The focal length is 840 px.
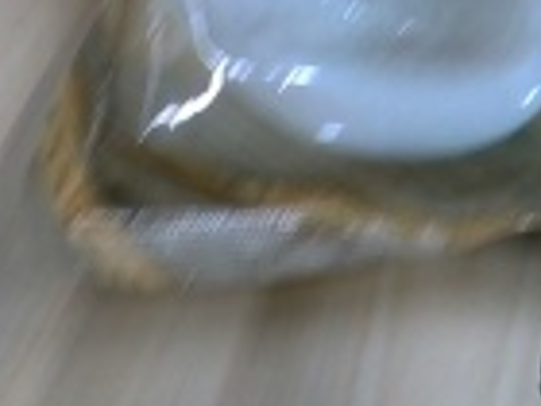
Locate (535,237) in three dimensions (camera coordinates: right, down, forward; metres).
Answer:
(0.052, 0.007, 0.176)

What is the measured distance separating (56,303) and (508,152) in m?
0.08

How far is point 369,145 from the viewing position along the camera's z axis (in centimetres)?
14.3

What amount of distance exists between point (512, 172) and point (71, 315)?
80mm

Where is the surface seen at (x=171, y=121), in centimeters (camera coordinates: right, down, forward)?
(-1.6, -1.3, 13.2)

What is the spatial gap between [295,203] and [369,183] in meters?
0.01

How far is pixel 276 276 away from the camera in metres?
0.16

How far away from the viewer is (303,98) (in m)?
0.14

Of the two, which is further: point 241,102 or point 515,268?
point 515,268

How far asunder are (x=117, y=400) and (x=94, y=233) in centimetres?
3.0

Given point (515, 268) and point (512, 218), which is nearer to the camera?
point (512, 218)

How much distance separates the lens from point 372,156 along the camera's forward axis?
0.14 m

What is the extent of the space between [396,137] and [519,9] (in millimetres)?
45

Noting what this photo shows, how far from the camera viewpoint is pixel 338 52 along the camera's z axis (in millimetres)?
150

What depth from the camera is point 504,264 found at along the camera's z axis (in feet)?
0.56

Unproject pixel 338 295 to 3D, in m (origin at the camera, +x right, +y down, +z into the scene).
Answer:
(0.012, 0.017, 0.159)

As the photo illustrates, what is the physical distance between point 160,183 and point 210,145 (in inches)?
0.40

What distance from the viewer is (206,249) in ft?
0.45

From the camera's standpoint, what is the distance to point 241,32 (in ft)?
0.47

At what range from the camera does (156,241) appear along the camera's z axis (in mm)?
132
